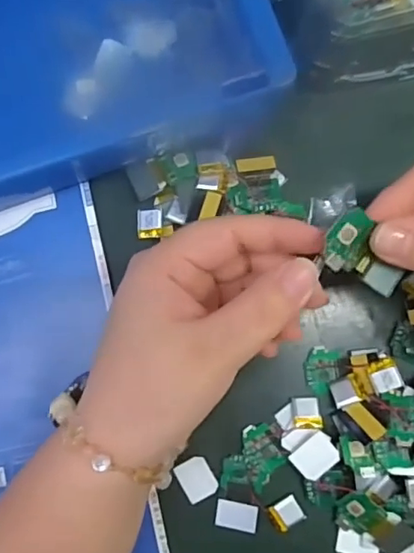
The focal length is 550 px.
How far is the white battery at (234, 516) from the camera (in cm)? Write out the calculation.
Endpoints: (215, 512), (257, 520)
True span ≈ 2.3 cm
Span in the image = √((257 - 215)² + (520 - 512)²) = 43 px
Distance from the camera = focal length × true span / span in the image = 550 × 2.3 / 43 = 29.4 cm
